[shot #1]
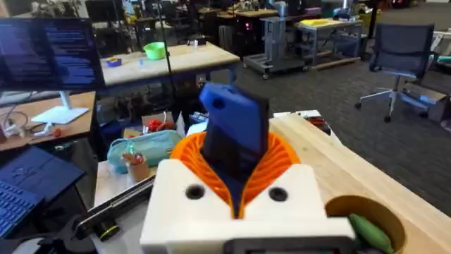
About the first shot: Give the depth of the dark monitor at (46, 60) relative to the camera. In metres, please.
Estimated at 1.32 meters.
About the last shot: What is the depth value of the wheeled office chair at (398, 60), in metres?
It's 2.54 meters away.
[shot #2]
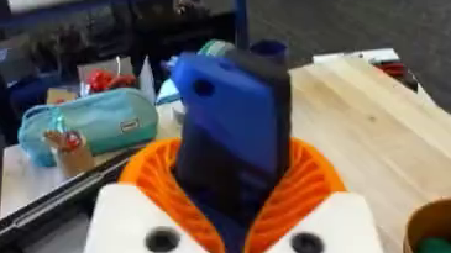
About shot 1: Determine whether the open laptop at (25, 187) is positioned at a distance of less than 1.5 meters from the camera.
Yes
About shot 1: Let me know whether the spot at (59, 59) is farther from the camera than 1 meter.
Yes
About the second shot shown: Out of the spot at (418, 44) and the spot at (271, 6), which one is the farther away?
The spot at (271, 6).
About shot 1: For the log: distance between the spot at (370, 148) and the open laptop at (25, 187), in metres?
Somewhere around 2.37 meters.
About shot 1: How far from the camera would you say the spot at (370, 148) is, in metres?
The spot at (370, 148) sits about 2.25 meters away.
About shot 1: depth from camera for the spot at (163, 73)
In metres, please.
Roughly 2.18 meters.
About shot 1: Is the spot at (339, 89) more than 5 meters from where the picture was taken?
No
